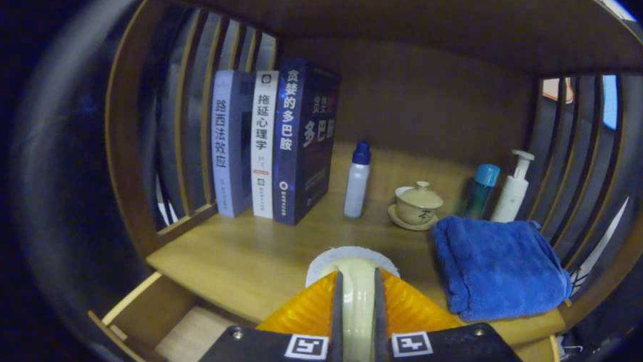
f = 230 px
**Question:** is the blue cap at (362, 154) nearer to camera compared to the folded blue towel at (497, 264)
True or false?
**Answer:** false

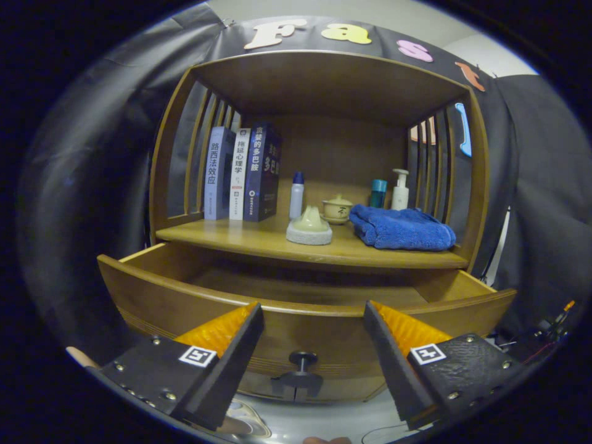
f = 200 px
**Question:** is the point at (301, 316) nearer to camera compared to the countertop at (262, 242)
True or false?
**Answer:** true

